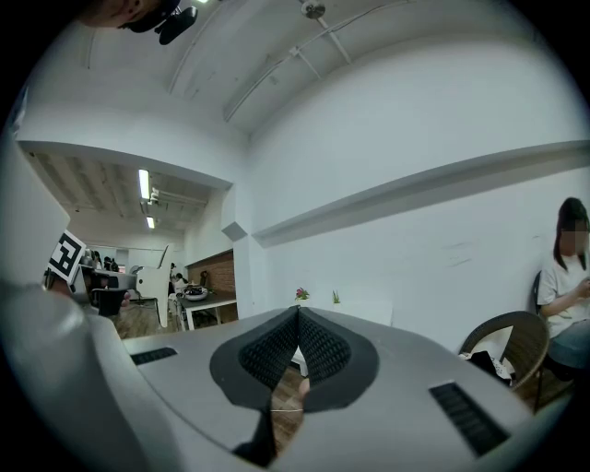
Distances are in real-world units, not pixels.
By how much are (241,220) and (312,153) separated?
3.342ft

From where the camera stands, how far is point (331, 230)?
3.630 feet

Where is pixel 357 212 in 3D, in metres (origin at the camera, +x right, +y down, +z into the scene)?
(0.450, -0.191, 0.979)

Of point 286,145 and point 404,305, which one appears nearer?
point 404,305

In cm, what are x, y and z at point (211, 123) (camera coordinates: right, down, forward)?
(-119.6, -162.0, 144.2)

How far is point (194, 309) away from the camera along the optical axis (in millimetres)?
1351

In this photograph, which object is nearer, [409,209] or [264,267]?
[409,209]

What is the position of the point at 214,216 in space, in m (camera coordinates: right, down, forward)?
(-1.749, -0.467, 2.691)

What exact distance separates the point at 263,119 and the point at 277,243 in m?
1.888

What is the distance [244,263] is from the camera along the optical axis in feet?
5.122

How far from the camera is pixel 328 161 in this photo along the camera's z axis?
0.982m

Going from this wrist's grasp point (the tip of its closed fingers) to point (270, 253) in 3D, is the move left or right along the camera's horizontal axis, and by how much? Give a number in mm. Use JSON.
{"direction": "left", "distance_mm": 290}

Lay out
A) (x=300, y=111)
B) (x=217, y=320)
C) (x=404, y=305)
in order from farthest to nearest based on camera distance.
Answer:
(x=217, y=320)
(x=300, y=111)
(x=404, y=305)

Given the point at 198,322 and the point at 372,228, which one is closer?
the point at 372,228

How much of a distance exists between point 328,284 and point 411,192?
2.961ft

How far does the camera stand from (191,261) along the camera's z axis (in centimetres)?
418.7

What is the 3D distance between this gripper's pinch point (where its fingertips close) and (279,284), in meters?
1.397

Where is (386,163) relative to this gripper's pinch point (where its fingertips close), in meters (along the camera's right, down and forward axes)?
(0.562, -0.513, 0.604)

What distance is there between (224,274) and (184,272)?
16.081 feet

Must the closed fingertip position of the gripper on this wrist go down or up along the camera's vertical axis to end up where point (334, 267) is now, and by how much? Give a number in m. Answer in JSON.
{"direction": "down", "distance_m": 0.180}

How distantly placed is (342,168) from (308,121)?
75.1 cm

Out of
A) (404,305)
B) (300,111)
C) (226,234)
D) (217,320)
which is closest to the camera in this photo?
(404,305)

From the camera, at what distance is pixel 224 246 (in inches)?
85.85

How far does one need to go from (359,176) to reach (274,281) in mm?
1283

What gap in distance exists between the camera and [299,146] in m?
1.198

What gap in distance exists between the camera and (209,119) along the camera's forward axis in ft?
4.653

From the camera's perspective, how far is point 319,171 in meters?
1.030
